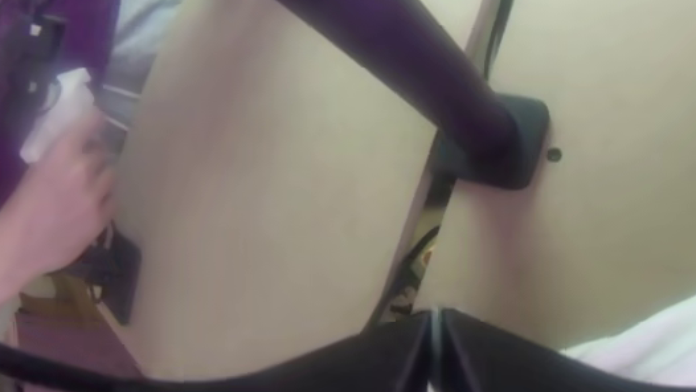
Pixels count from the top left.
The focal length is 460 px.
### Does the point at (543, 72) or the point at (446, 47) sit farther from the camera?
The point at (543, 72).

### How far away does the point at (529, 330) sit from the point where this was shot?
7.2 in.

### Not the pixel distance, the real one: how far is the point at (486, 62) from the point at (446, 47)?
3.9 in.

